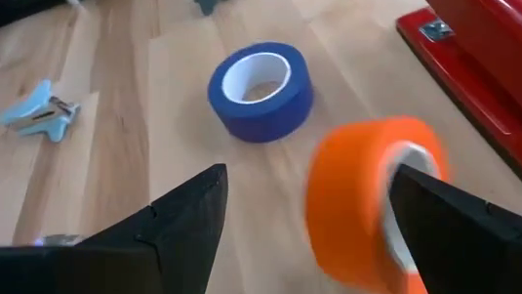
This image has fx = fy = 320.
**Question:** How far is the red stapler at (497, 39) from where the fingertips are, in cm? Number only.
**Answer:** 10.3

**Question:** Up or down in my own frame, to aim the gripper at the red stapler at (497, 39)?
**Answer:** up

